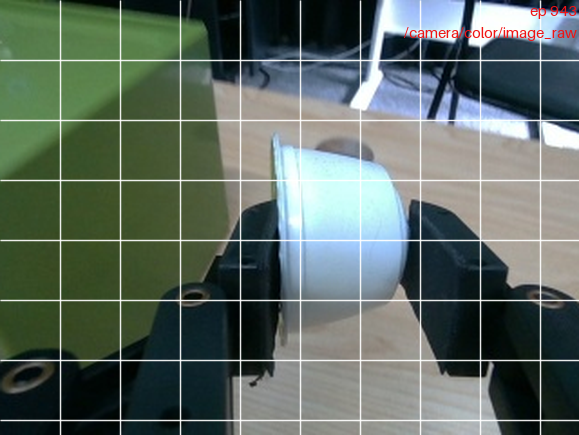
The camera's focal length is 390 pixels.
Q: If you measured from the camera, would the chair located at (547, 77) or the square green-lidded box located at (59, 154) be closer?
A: Closer: the square green-lidded box
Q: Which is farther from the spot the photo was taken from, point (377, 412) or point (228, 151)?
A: Point (228, 151), I'd say.
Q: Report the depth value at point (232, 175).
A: It's 31 cm away.
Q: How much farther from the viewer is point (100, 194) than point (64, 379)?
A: About 8 cm.
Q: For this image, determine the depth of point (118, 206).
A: Depth: 14 cm.
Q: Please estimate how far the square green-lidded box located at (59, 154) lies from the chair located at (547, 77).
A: My estimate is 108 cm.
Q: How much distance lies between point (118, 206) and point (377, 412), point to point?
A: Somewhere around 14 cm.
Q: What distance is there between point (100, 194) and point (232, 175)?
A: That's roughly 18 cm.
